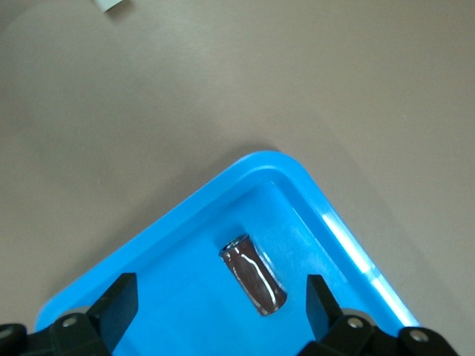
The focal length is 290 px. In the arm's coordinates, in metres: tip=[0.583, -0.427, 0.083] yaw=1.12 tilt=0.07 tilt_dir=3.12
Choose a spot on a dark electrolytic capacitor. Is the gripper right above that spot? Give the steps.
Dark electrolytic capacitor: pixel (252, 274)
Spot straight below the gripper: (229, 257)
Gap right in the picture ≈ 0.017 m
Gap up in the picture ≈ -0.013 m
Picture right, in the arm's axes = (cos(yaw), sin(yaw)) = (cos(1.12), sin(1.12)) = (0.436, 0.900)
Picture up, in the arm's axes = (-sin(yaw), cos(yaw)) = (-0.900, 0.436)
Move = gap right * picture right + gap up * picture up = 0.017 * (0.436, 0.900) + (-0.013) * (-0.900, 0.436) = (0.019, 0.010) m
Goal = tip + move = (0.583, -0.427) + (0.019, 0.010) = (0.602, -0.417) m
Length of the move = sqrt(0.019^2 + 0.010^2) = 0.021 m
Lined up (within 0.02 m)? 0.021 >= 0.02, so no
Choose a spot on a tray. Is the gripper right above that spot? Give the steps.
Tray: pixel (171, 297)
Spot straight below the gripper: (229, 257)
Gap right in the picture ≈ -0.055 m
Gap up in the picture ≈ -0.043 m
Picture right, in the arm's axes = (cos(yaw), sin(yaw)) = (cos(1.12), sin(1.12)) = (0.436, 0.900)
Picture up, in the arm's axes = (-sin(yaw), cos(yaw)) = (-0.900, 0.436)
Move = gap right * picture right + gap up * picture up = -0.055 * (0.436, 0.900) + (-0.043) * (-0.900, 0.436) = (0.015, -0.068) m
Goal = tip + move = (0.583, -0.427) + (0.015, -0.068) = (0.598, -0.495) m
Length of the move = sqrt(0.015^2 + (-0.068)^2) = 0.070 m
Lined up (within 0.02 m)? 0.070 >= 0.02, so no
